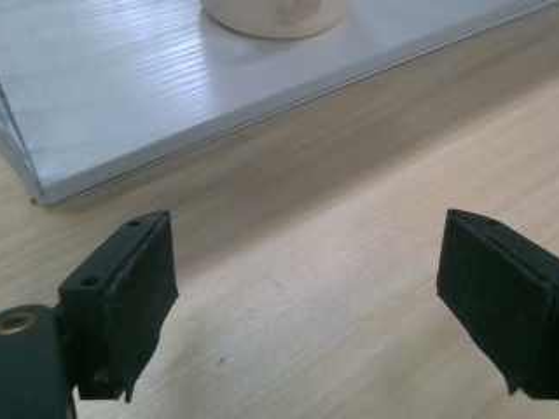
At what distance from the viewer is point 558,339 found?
6.6 cm

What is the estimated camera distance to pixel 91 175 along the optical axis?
5.51 inches

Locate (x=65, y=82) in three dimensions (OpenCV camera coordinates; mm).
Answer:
(-93, -55, 162)

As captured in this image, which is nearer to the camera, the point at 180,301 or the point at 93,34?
the point at 180,301

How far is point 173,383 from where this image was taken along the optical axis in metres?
0.11

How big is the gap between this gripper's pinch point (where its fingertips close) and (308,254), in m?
0.03

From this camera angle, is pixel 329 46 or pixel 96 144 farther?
pixel 329 46

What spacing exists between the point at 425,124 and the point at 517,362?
138mm

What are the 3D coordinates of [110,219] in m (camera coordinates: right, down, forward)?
(-0.065, 0.004, 0.144)

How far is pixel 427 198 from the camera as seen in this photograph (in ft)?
0.53

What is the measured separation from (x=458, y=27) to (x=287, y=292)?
0.18m

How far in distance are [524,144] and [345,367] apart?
143 millimetres

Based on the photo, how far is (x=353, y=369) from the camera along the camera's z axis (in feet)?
0.40

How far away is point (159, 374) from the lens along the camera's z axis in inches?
4.52

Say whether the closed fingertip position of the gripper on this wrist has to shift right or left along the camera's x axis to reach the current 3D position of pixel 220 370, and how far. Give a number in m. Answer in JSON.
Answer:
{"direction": "left", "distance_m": 0.025}

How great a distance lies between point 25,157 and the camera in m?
0.13

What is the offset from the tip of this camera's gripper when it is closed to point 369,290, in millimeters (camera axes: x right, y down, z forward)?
(26, 21, 22)

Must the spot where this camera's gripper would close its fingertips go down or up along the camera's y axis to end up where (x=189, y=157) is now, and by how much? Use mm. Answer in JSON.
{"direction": "up", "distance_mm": 30}

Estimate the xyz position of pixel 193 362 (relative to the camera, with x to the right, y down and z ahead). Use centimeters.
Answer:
(-2.7, 4.8, 11.7)

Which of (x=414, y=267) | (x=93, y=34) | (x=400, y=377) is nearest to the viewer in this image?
(x=400, y=377)

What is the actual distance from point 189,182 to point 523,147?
158 mm

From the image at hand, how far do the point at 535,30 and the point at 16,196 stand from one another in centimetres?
30.7

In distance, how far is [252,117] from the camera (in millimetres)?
168

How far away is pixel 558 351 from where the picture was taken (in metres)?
0.07

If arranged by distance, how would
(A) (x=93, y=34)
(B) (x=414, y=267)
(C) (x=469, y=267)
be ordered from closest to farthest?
(C) (x=469, y=267) < (B) (x=414, y=267) < (A) (x=93, y=34)

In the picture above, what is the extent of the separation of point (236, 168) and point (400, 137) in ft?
0.26

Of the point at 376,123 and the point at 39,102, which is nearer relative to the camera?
the point at 39,102
